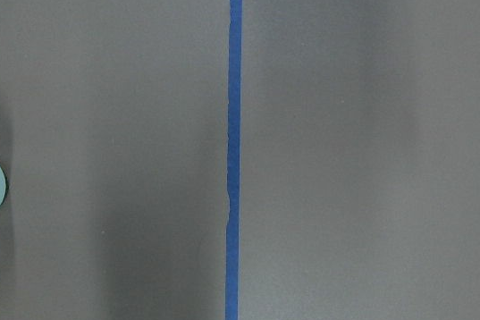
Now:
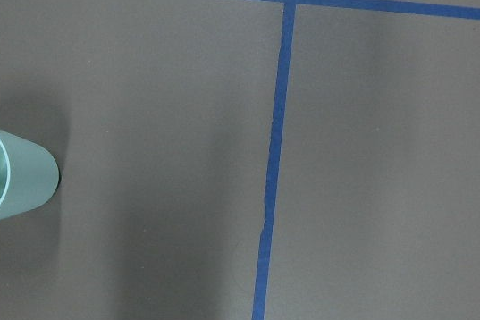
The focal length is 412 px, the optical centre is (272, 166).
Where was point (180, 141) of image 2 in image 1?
[131, 134]
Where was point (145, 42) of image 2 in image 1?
[83, 29]
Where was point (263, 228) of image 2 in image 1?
[228, 219]
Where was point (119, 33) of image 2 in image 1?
[54, 22]
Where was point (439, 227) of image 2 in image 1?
[417, 201]
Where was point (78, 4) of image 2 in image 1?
out of view
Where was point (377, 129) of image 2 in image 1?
[342, 101]
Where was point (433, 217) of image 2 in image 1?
[409, 191]
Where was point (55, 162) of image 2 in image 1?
[0, 168]
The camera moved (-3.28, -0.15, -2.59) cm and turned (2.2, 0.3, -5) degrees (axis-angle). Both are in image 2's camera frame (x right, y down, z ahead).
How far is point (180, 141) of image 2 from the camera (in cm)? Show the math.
Match in image 1: (131, 134)
Lens distortion: small
With the camera's turn undone = (131, 134) rotated by (-2.2, -0.3, 5) degrees = (132, 138)
Shift in x = 132 - 180 = -48 px
Pixels from centre = 132 - 272 = -140 px
Depth = (focal length * move right - pixels from centre * move ahead) / shift = (412 * (-3.28) - (-140) * (-2.59)) / (-48) = (-1351.36 - 362.6) / (-48) = -1713.96 / (-48) = 35.7 cm
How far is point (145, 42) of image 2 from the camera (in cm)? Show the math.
Match in image 1: (83, 29)
Lens distortion: small
With the camera's turn undone = (83, 29) rotated by (-2.2, -0.3, 5) degrees = (95, 30)
Shift in x = 95 - 145 = -50 px
Pixels from centre = 95 - 272 = -177 px
Depth = (focal length * move right - pixels from centre * move ahead) / shift = (412 * (-3.28) - (-177) * (-2.59)) / (-50) = (-1351.36 - 458.43) / (-50) = -1809.79 / (-50) = 36.2 cm
